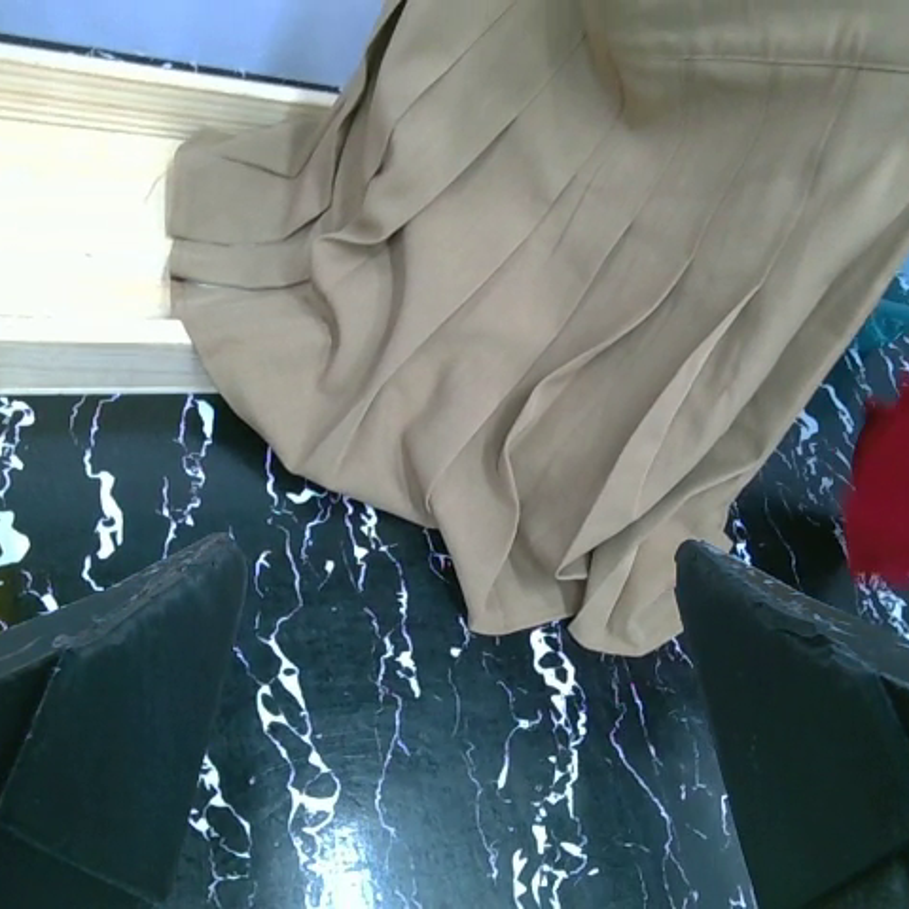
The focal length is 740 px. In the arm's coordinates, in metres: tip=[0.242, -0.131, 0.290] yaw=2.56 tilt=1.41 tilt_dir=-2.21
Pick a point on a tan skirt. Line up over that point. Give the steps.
Tan skirt: at (529, 302)
Where the gripper would land: (287, 763)
Error right in the image ≈ 0.099 m
Error up in the image ≈ 0.259 m
Image right, in the arm's axes = (cos(yaw), sin(yaw)) = (cos(2.56), sin(2.56)) = (-0.836, 0.549)
Image up, in the arm's axes = (-sin(yaw), cos(yaw)) = (-0.549, -0.836)
Move = error right × image right + error up × image up = 0.099 × (-0.836, 0.549) + 0.259 × (-0.549, -0.836) = (-0.225, -0.162) m
Goal = tip + move = (0.242, -0.131) + (-0.225, -0.162) = (0.017, -0.293) m
Distance to move = √((-0.225)² + (-0.162)²) = 0.277 m
Lined up before the move (within 0.02 m)? 0.277 ≥ 0.02, so no
